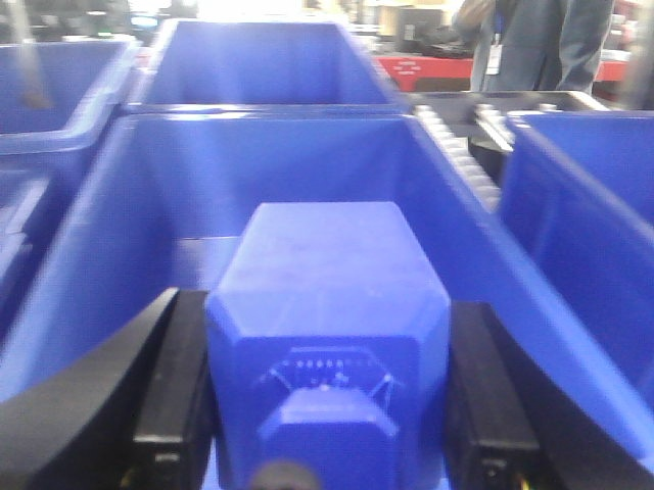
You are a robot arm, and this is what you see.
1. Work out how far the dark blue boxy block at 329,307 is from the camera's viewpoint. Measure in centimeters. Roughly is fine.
Around 8 centimeters
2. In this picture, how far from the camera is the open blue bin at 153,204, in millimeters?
Around 593 millimeters
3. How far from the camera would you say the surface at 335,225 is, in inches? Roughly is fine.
Around 5 inches
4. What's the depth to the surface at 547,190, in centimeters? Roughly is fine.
Around 56 centimeters
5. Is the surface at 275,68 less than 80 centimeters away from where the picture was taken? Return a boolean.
False
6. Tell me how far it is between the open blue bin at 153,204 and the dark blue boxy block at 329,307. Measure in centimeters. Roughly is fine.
Around 54 centimeters
